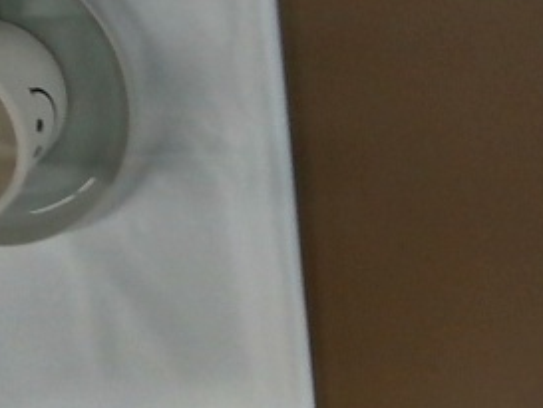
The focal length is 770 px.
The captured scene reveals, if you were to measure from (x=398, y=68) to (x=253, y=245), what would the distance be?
14.2 centimetres

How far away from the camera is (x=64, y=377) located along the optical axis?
1.770ft

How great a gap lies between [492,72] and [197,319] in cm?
24.3

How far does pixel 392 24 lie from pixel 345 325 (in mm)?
198

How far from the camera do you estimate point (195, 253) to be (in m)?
0.490

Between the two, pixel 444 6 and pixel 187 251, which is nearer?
pixel 444 6

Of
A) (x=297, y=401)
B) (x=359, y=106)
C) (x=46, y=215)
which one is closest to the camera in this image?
(x=359, y=106)

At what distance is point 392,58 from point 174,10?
0.124m

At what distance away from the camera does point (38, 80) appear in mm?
409

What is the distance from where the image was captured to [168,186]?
472 mm

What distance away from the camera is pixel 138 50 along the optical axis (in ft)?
1.434

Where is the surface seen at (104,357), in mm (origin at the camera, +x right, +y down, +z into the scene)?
(-114, 104, 530)

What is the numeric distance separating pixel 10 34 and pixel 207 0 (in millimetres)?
107

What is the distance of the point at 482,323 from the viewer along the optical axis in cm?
49.6

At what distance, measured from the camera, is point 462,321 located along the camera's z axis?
496 mm

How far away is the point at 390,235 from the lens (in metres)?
0.474

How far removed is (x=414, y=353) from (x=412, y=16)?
8.74 inches

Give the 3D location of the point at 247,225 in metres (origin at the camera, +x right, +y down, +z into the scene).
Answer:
(-0.015, 0.013, 0.479)

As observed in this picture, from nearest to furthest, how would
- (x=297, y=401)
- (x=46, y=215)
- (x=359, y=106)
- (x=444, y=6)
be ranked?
1. (x=444, y=6)
2. (x=359, y=106)
3. (x=46, y=215)
4. (x=297, y=401)

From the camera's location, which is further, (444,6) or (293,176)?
(293,176)

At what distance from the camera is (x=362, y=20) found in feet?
1.378

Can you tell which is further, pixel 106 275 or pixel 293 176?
pixel 106 275

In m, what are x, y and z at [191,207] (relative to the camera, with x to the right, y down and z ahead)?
(-0.049, 0.002, 0.477)
